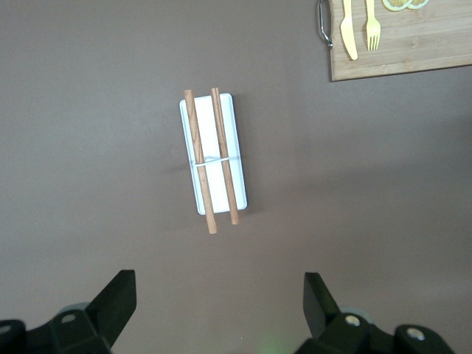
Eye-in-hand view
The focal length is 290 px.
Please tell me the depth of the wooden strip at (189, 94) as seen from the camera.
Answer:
17.6 inches.
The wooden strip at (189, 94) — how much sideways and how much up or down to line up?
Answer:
Left: 2.6 inches, up: 6.8 inches.
